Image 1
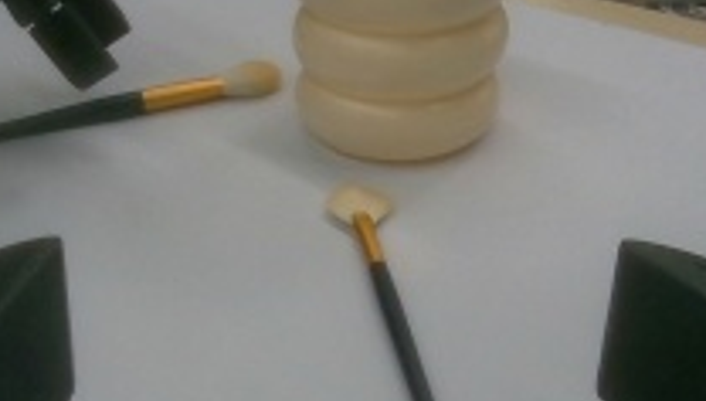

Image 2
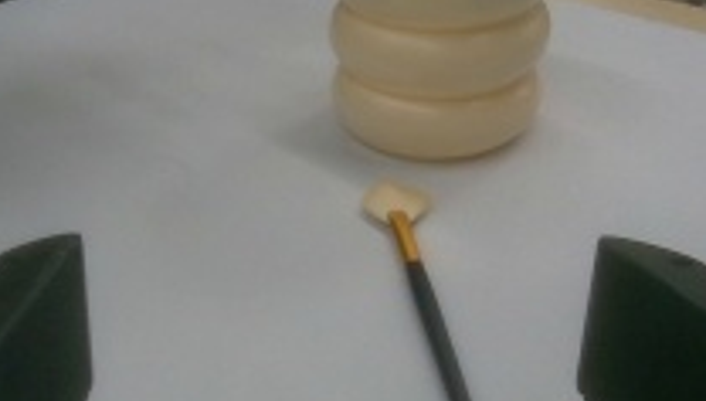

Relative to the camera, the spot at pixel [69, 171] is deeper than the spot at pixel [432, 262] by 60 millimetres.
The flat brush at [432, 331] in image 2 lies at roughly 258 millimetres from the camera.
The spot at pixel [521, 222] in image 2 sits 319 millimetres from the camera.
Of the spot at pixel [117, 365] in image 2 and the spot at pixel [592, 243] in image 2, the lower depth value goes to the spot at pixel [117, 365] in image 2.
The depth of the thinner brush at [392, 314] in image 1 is 267 millimetres.
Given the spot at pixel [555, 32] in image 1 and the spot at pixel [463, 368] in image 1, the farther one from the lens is the spot at pixel [555, 32] in image 1.
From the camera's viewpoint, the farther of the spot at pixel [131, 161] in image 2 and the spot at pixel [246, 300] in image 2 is the spot at pixel [131, 161] in image 2.
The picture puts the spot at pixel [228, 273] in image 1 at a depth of 295 millimetres.
